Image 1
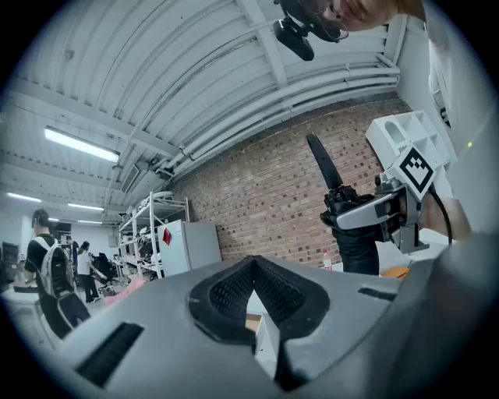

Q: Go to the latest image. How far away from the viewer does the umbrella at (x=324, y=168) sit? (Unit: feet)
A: 0.7 feet
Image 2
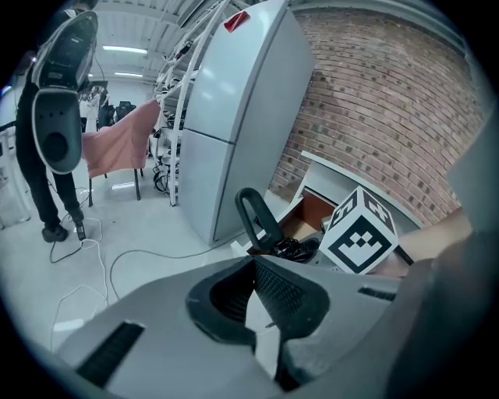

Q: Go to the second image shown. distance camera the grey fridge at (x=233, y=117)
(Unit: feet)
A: 1.3 feet
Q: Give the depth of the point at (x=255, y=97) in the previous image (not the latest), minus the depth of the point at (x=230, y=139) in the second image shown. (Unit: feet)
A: 3.1 feet
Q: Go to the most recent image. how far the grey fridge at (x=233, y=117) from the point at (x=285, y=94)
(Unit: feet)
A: 1.3 feet
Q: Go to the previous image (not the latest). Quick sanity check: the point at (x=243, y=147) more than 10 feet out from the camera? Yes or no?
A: no
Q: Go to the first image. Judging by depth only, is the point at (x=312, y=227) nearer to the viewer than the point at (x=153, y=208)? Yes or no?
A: yes
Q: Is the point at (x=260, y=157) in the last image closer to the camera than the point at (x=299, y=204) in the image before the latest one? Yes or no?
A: yes
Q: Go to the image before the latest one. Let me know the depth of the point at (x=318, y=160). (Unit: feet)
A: 0.7 feet
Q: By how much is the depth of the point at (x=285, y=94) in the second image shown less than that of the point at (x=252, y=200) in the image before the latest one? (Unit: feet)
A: 3.1 feet
